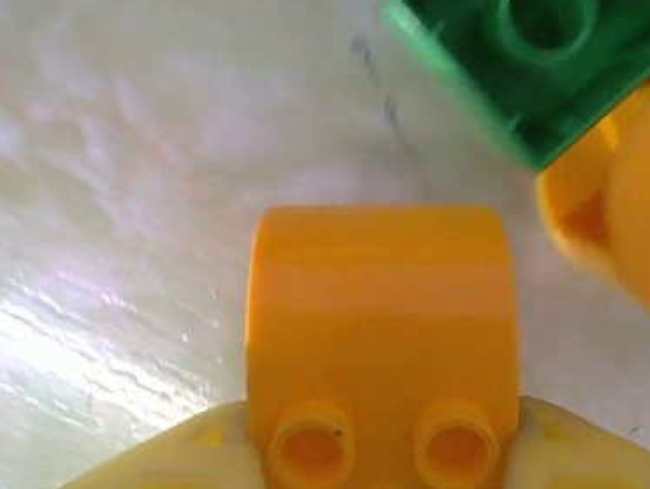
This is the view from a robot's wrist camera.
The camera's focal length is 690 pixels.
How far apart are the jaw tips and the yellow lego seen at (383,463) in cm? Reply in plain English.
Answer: About 1.4 cm from the yellow lego seen at (383,463).
